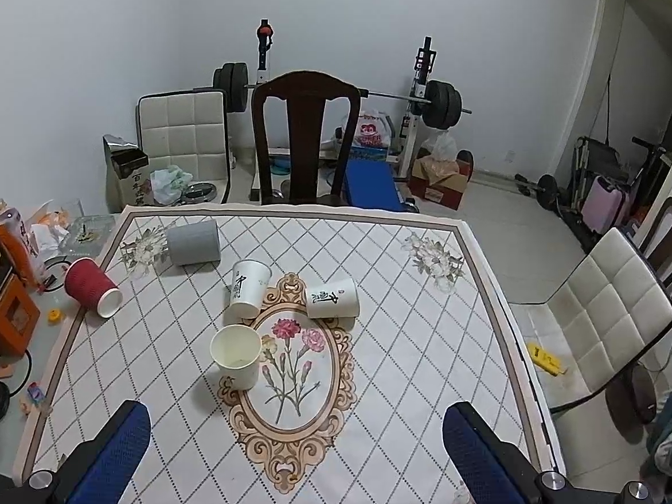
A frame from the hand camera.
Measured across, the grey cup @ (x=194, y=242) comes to 4.1 inches.
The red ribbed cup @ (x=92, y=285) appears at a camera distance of 22.9 inches.
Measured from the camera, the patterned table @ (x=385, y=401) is 21.1 inches away.
